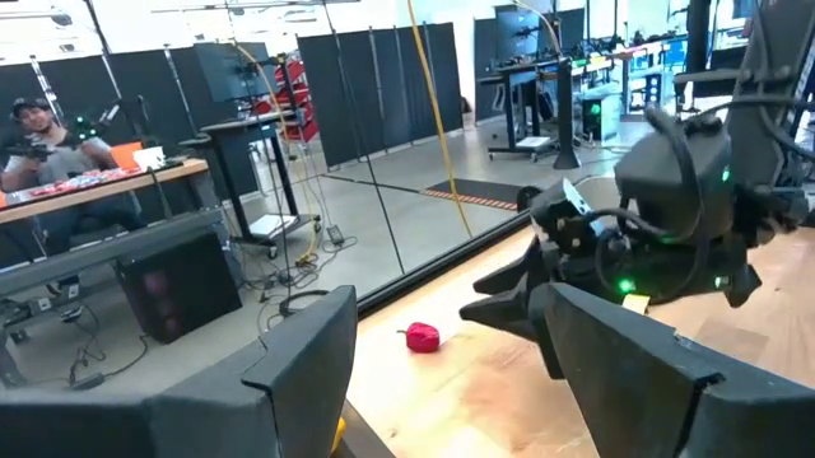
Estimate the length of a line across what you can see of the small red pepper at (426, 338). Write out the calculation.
Physical size ≈ 3.5 cm
Endpoints: (406, 338), (438, 338)
Size in pixels = 438 − 406 = 32 px
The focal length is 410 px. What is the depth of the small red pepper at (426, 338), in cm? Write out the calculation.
Distance = focal length × physical size ÷ size in pixels = 410 × 3.5 ÷ 32 = 44.8 cm
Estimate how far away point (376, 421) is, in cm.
35.9
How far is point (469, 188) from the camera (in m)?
4.066
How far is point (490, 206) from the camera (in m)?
3.536
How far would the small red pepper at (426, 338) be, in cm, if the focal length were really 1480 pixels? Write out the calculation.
Distance = focal length × physical size ÷ size in pixels = 1480 × 3.5 ÷ 32 = 161.9 cm
